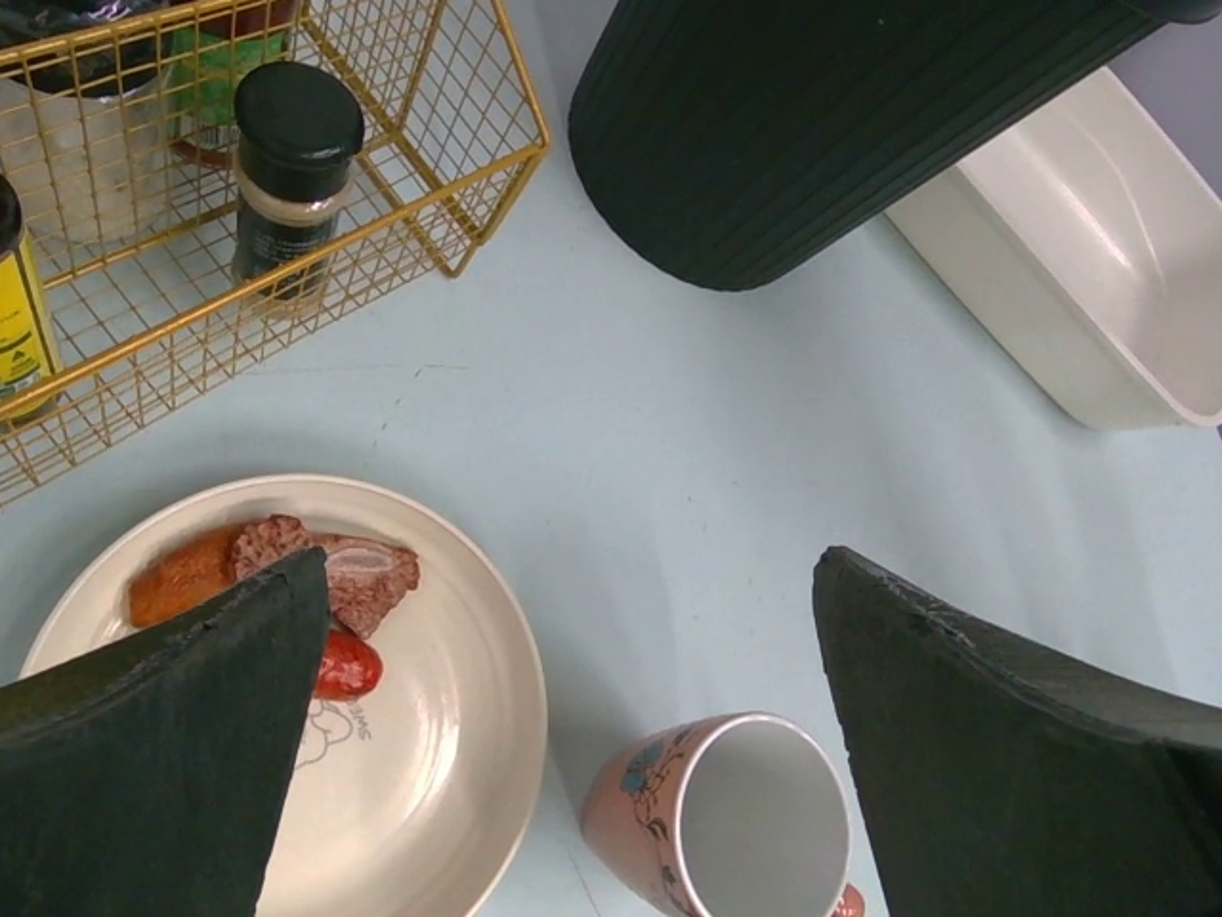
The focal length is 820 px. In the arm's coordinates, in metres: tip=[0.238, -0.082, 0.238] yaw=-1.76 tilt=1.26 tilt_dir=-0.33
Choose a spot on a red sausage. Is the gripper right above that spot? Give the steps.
Red sausage: at (350, 667)
Going straight down, the gripper lands at: (357, 677)
Error right in the image ≈ -0.003 m
Error up in the image ≈ 0.004 m
Image right, in the arm's axes = (cos(yaw), sin(yaw)) = (cos(-1.76), sin(-1.76)) = (-0.188, -0.982)
Image up, in the arm's axes = (-sin(yaw), cos(yaw)) = (0.982, -0.188)
Move = error right × image right + error up × image up = -0.003 × (-0.188, -0.982) + 0.004 × (0.982, -0.188) = (0.004, 0.002) m
New position = tip + move = (0.238, -0.082) + (0.004, 0.002) = (0.242, -0.080) m
Distance to move = √(0.004² + 0.002²) = 0.004 m
Lined up (within 0.02 m)? 0.004 < 0.02, so yes
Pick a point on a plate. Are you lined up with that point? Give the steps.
Plate: at (419, 772)
Going straight down, the gripper lands at: (357, 677)
Error right in the image ≈ 0.033 m
Error up in the image ≈ -0.036 m
Image right, in the arm's axes = (cos(yaw), sin(yaw)) = (cos(-1.76), sin(-1.76)) = (-0.188, -0.982)
Image up, in the arm's axes = (-sin(yaw), cos(yaw)) = (0.982, -0.188)
Move = error right × image right + error up × image up = 0.033 × (-0.188, -0.982) + (-0.036) × (0.982, -0.188) = (-0.042, -0.026) m
New position = tip + move = (0.238, -0.082) + (-0.042, -0.026) = (0.196, -0.108) m
Distance to move = √((-0.042)² + (-0.026)²) = 0.049 m
Lined up (within 0.02 m)? 0.049 ≥ 0.02, so no
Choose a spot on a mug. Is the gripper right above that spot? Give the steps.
Mug: at (716, 810)
Going straight down, the gripper lands at: (357, 677)
Error right in the image ≈ 0.162 m
Error up in the image ≈ -0.053 m
Image right, in the arm's axes = (cos(yaw), sin(yaw)) = (cos(-1.76), sin(-1.76)) = (-0.188, -0.982)
Image up, in the arm's axes = (-sin(yaw), cos(yaw)) = (0.982, -0.188)
Move = error right × image right + error up × image up = 0.162 × (-0.188, -0.982) + (-0.053) × (0.982, -0.188) = (-0.083, -0.149) m
New position = tip + move = (0.238, -0.082) + (-0.083, -0.149) = (0.155, -0.231) m
Distance to move = √((-0.083)² + (-0.149)²) = 0.171 m
Lined up (within 0.02 m)? 0.171 ≥ 0.02, so no
